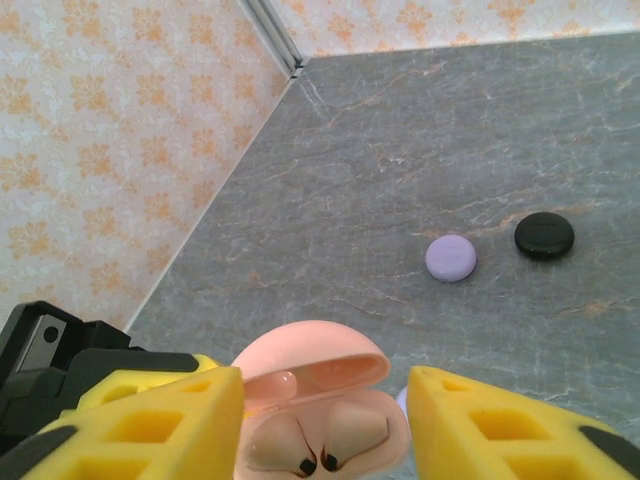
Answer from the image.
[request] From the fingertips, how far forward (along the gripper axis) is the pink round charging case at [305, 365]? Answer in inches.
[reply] 0.3 in
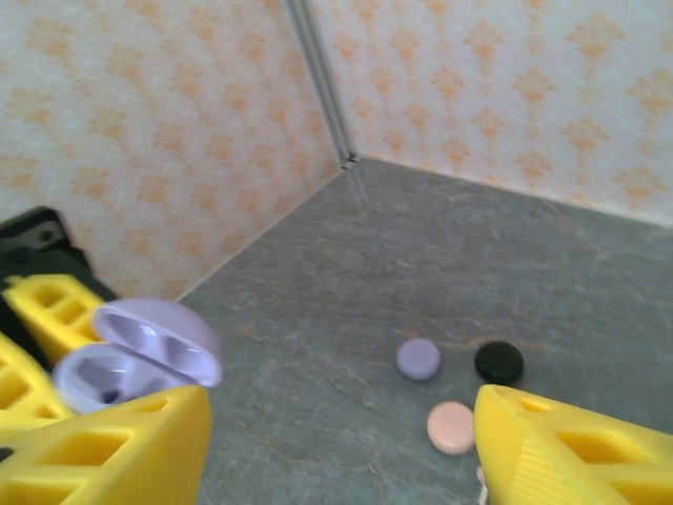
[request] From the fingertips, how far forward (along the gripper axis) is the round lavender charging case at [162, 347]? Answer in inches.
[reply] 1.7 in
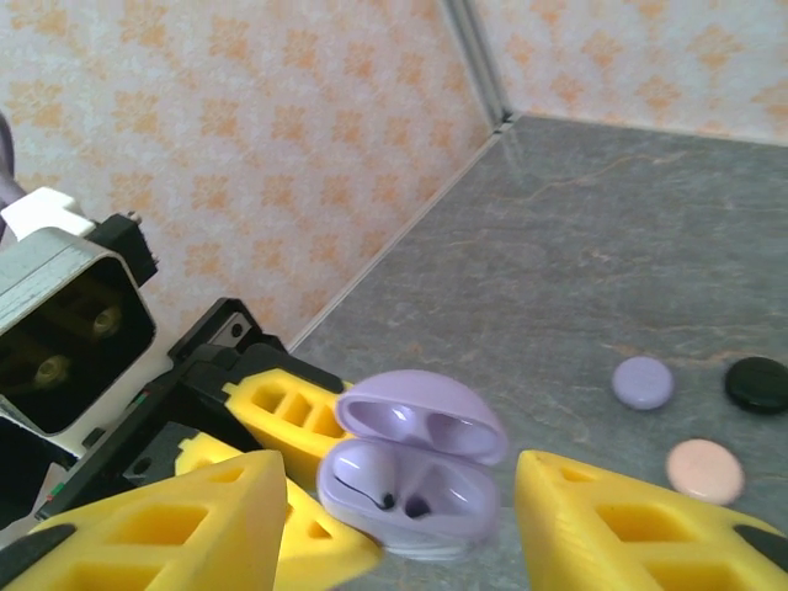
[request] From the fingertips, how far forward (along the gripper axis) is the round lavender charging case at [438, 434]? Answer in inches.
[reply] 1.3 in
